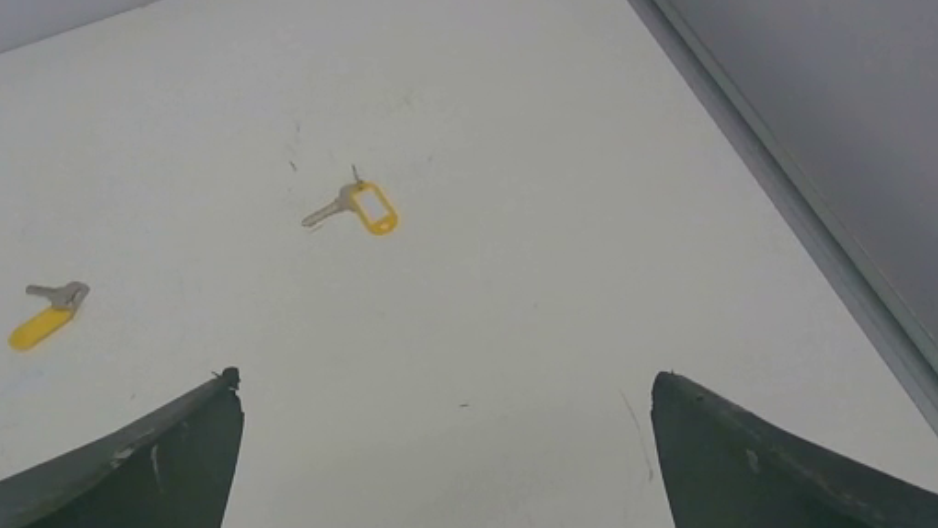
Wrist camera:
The arm's lateral step to align the jaws with the loose key near (372, 208) is 53 millimeters to the left.
The loose key near (372, 208) is at a depth of 497 millimeters.
